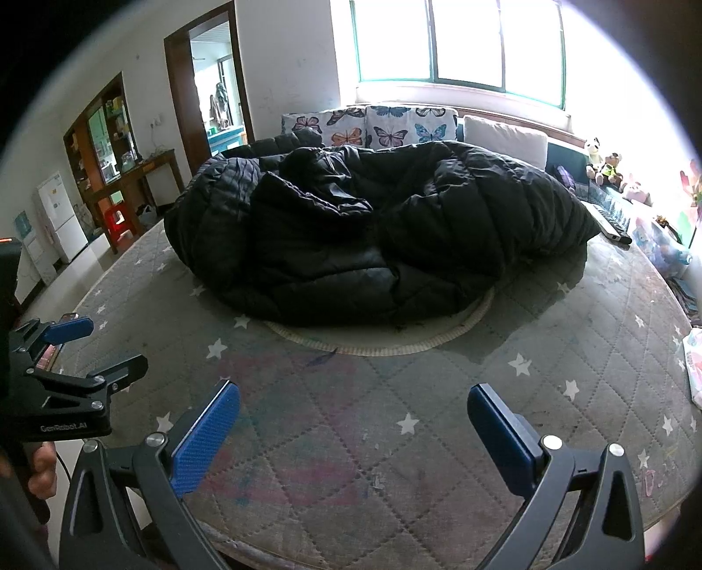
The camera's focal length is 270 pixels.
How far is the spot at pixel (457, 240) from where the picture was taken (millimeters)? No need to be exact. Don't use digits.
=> Two hundred twenty-four millimetres
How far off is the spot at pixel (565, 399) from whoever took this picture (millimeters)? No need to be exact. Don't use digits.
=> One hundred seventy-one millimetres
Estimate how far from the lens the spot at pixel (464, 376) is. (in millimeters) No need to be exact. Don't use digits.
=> Two hundred seven millimetres
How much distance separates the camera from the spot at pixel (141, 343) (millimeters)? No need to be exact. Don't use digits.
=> Two hundred seventy-five millimetres
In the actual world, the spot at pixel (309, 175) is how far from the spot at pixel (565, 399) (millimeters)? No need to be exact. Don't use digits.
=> Three hundred forty-nine millimetres
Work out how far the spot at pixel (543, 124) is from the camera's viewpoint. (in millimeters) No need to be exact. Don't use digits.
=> One thousand six hundred ninety-two millimetres
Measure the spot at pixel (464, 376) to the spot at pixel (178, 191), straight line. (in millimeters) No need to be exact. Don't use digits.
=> Three thousand five hundred seventy-six millimetres
